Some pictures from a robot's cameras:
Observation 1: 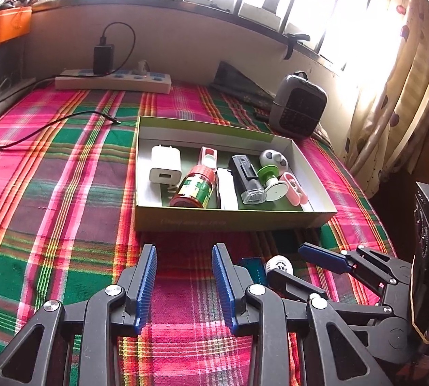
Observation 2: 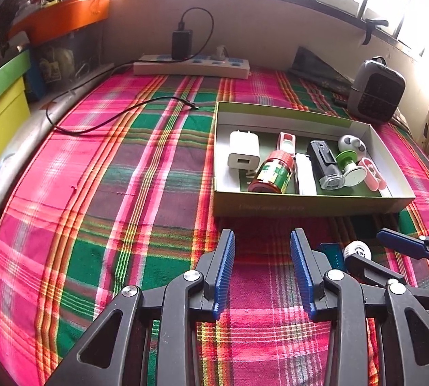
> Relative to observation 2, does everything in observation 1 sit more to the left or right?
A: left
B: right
A
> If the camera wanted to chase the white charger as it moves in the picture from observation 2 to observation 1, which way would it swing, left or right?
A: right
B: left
B
